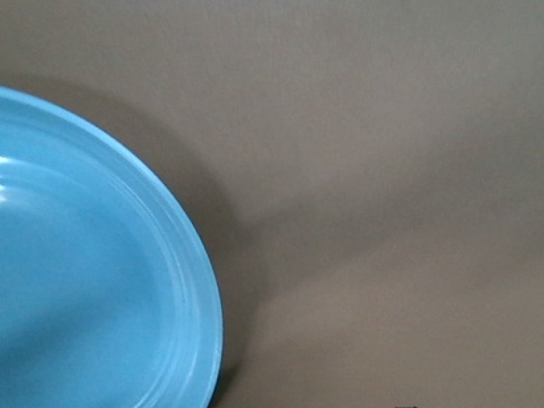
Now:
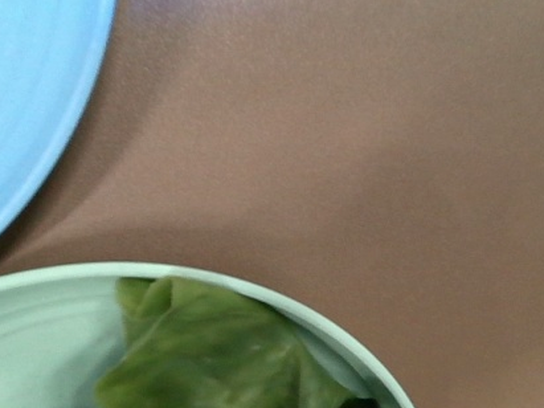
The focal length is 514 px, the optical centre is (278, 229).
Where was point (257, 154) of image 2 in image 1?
out of view
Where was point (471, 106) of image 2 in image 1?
out of view
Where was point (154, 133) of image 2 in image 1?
out of view
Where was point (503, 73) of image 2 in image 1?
[434, 399]
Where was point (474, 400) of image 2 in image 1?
out of view
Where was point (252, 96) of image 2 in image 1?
[277, 403]
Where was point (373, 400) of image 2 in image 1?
on the gripper
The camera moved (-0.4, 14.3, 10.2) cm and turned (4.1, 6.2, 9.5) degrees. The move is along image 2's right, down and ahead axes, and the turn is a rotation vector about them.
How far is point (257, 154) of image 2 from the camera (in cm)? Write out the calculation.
In image 1: out of view, so can't triangulate
Depth by eye ≈ 14.8 cm
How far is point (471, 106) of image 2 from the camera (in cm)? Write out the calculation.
In image 1: out of view, so can't triangulate
Depth by eye ≈ 16.0 cm
